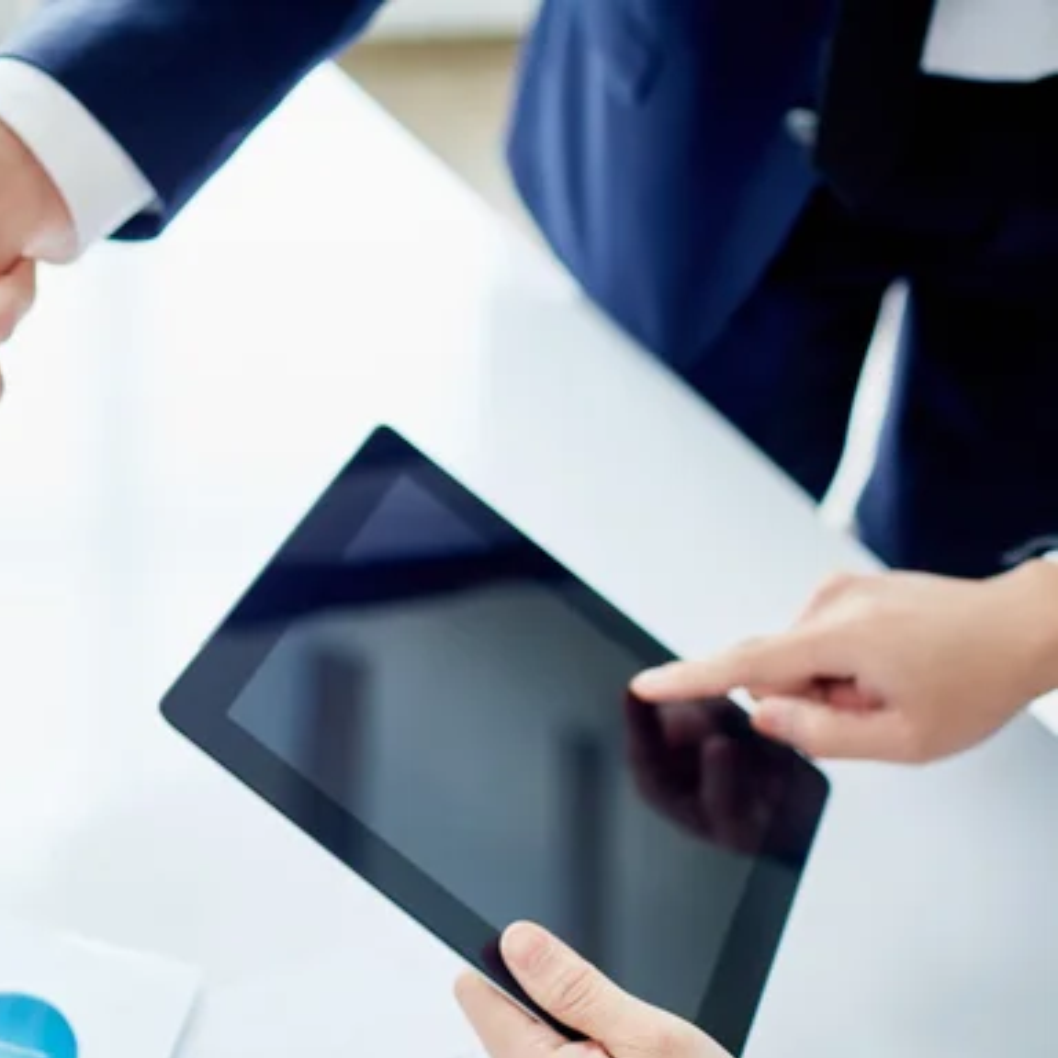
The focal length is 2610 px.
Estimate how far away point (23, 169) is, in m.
1.031
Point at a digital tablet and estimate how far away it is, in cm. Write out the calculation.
Pixel: (500, 748)
Opposite edges: (263, 577), (775, 946)
Apparent size = sqrt((775 - 263)**2 + (946 - 577)**2) = 631 px
True size ~ 22.0 cm
Depth = focal length * true size / apparent size = 2610 * 22.0 / 631 = 91.0 cm
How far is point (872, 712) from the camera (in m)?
0.944
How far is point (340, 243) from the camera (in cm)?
116.6
